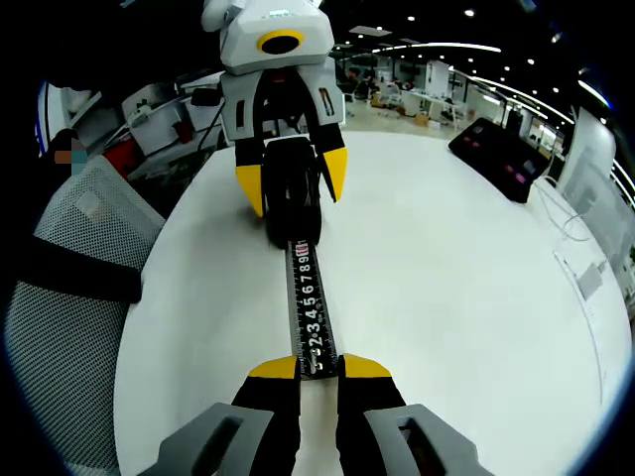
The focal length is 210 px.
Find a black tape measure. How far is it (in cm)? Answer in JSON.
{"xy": [316, 352], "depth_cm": 11.6}
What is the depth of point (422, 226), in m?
0.205
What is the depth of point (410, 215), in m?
0.217
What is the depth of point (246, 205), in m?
0.256
